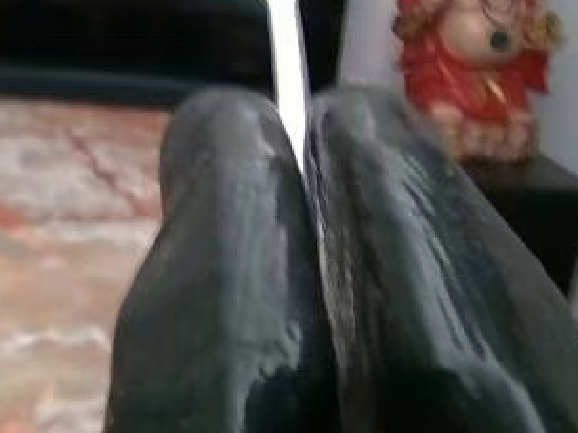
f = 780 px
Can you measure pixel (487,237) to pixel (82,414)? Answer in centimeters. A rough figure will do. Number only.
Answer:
36
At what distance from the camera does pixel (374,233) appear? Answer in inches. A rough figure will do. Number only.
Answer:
3
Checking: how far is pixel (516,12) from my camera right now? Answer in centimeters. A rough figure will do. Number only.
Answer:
156
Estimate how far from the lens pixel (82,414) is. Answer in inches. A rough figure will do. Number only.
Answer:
16
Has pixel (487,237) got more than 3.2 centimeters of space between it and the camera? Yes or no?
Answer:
Yes
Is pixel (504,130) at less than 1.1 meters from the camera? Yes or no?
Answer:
No
